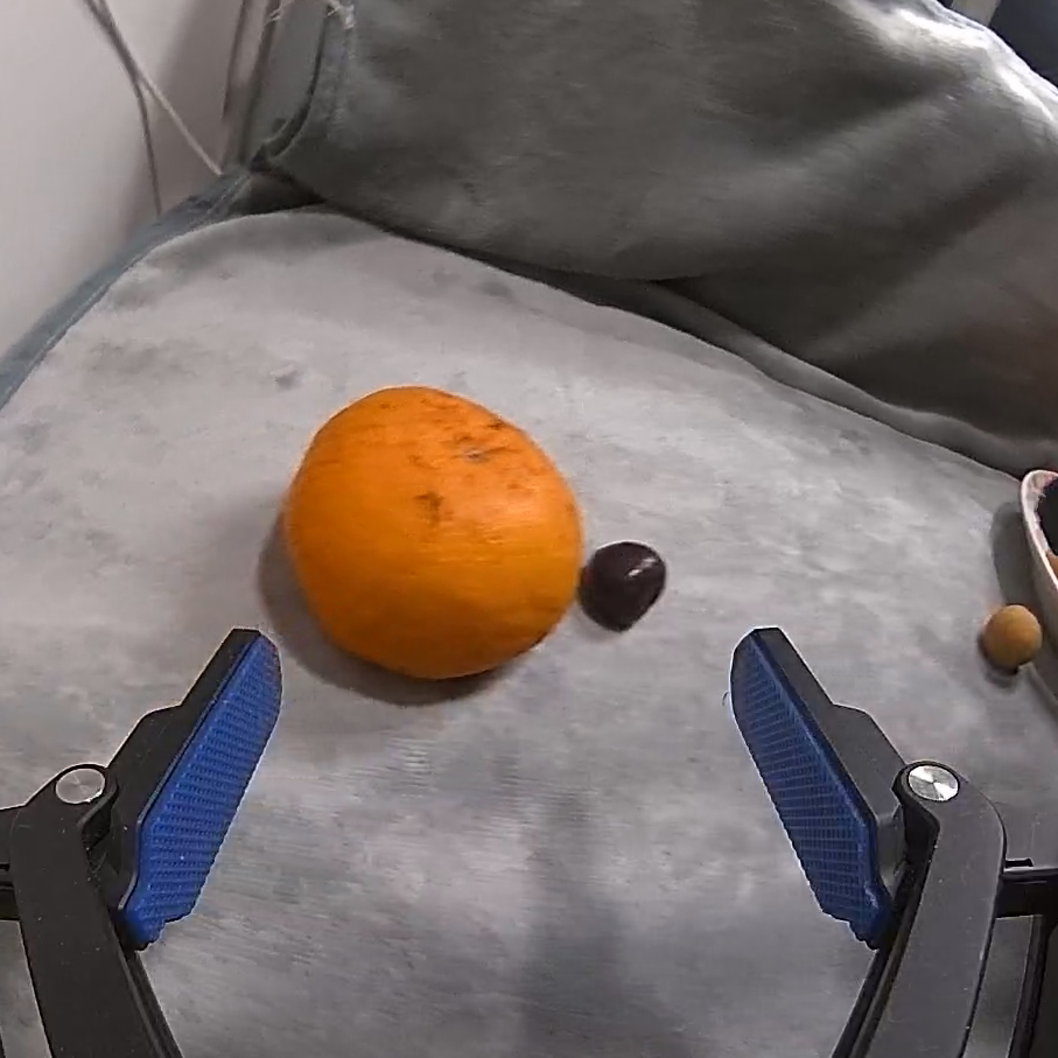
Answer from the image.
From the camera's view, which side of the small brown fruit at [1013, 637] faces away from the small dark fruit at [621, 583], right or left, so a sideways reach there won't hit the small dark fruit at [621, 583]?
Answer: right
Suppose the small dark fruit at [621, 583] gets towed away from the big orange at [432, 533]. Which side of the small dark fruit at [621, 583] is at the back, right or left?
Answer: left
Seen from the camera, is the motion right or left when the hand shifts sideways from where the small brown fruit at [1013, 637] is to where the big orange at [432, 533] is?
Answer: left
